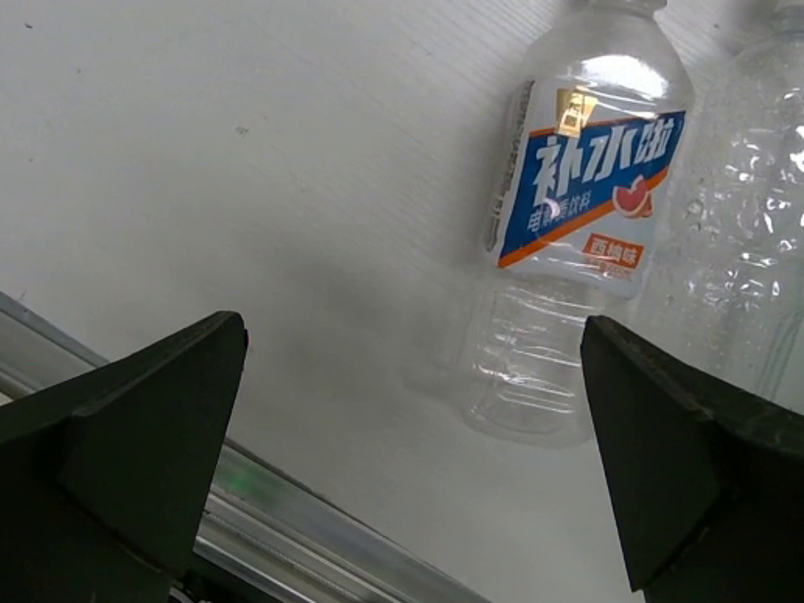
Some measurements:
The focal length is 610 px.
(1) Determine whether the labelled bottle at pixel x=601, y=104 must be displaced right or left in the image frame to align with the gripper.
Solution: left
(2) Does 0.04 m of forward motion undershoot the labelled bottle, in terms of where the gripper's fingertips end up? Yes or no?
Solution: yes
